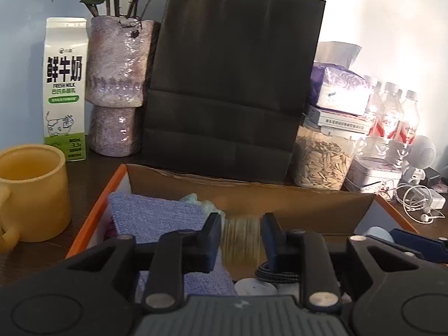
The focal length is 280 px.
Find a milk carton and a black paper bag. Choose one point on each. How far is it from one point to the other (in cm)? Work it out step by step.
Milk carton: at (64, 58), depth ≈ 34.3 cm
Black paper bag: at (228, 85), depth ≈ 44.1 cm
Gap across the image ≈ 24.9 cm
Depth gap = 44.1 - 34.3 = 9.8 cm
Total distance = √(gap across the image² + depth gap²) = √(24.9² + 9.8²) = 26.8 cm
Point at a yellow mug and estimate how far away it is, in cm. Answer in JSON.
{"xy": [27, 205], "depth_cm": 20.9}
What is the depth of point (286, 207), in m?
0.34
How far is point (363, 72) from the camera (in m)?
0.56
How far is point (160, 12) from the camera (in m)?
0.46
